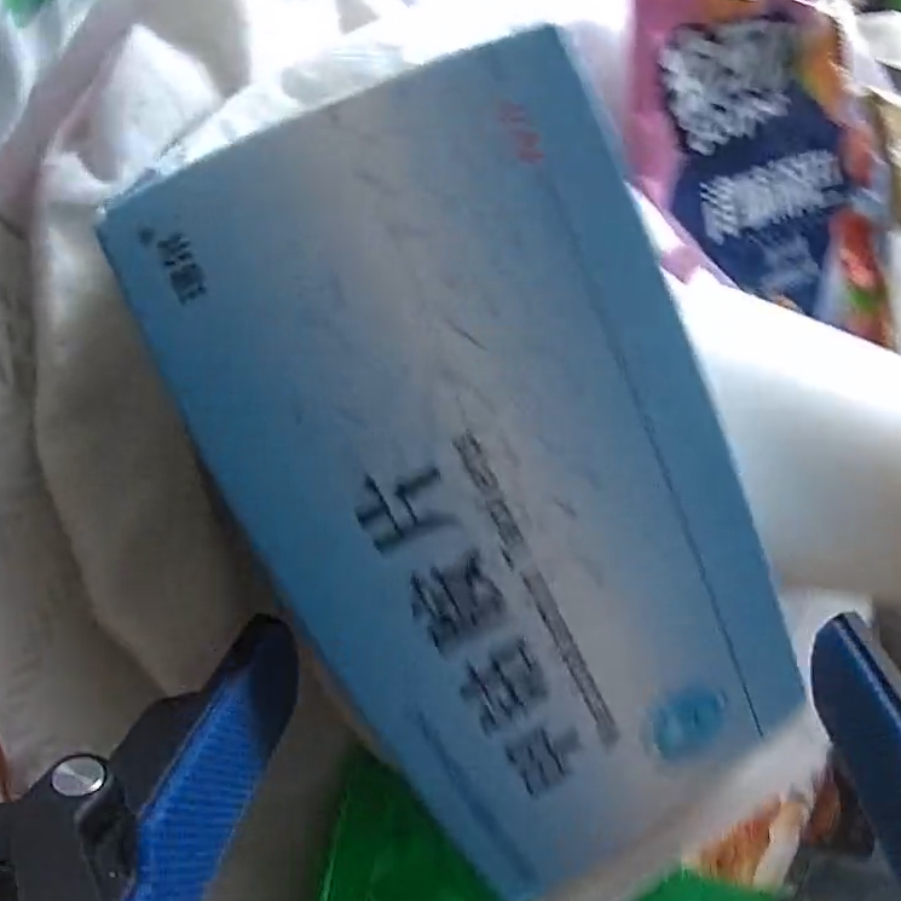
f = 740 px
The pale blue carton at (414, 334) is approximately 0.069 m in width.
The depth at the pale blue carton at (414, 334) is 0.096 m.
